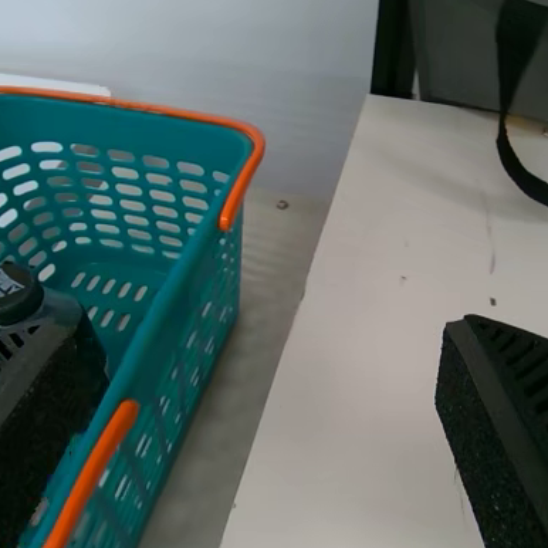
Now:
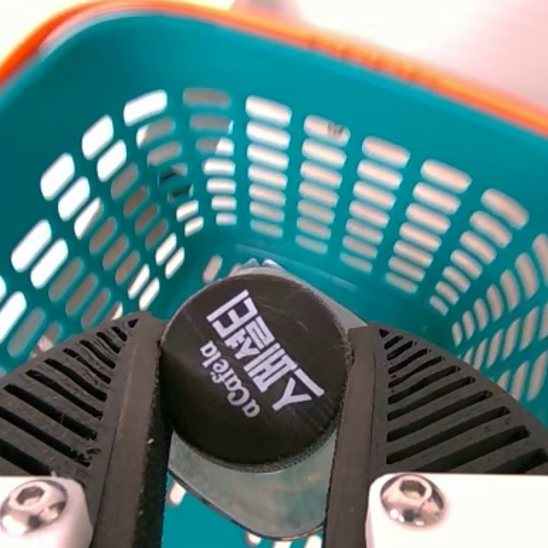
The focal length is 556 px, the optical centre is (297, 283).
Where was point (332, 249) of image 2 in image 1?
[156, 248]
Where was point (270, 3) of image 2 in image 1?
hidden
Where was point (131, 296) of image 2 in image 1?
hidden
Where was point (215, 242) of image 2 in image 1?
[77, 261]
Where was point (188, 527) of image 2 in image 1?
hidden
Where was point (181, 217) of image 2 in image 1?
[47, 239]
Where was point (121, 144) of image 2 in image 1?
out of view
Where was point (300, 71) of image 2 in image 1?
[93, 120]
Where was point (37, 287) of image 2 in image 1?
out of view
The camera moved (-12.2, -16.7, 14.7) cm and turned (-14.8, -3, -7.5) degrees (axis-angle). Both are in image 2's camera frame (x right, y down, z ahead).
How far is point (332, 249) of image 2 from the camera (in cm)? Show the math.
Same point in image 1: (156, 248)
Lens distortion: small
With the camera's turn undone = (156, 248) rotated by (14.8, 3, 7.5) degrees = (195, 82)
Disparity in y = 82 - 249 = -167 px
Pixels from centre = 82 - 283 = -201 px
Depth = (focal length · move down - pixels from centre · move ahead) / disparity = (556 · (-16.7) - (-201) · 14.7) / (-167) = (-9285.2 - (-2954.7)) / (-167) = -6330.5 / (-167) = 37.9 cm
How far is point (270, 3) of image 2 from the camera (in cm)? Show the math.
Same point in image 1: hidden, so can't triangulate
Depth by eye ≈ 61.7 cm
